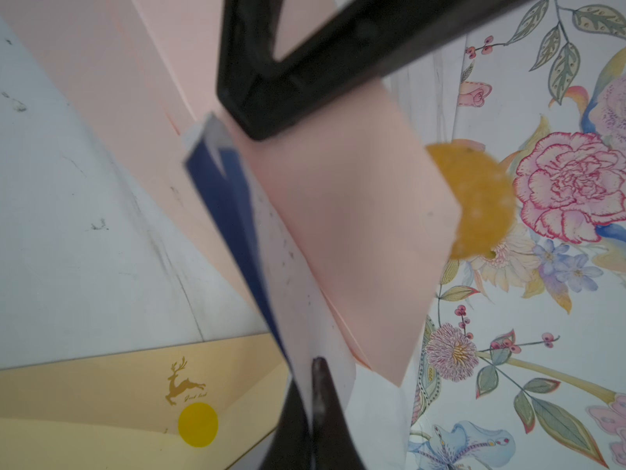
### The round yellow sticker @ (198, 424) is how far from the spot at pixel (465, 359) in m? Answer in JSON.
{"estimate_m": 0.441}

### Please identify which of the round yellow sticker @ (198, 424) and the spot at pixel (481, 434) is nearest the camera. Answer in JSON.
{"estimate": "round yellow sticker @ (198, 424)"}

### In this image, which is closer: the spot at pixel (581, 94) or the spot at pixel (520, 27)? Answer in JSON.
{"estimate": "spot at pixel (581, 94)"}

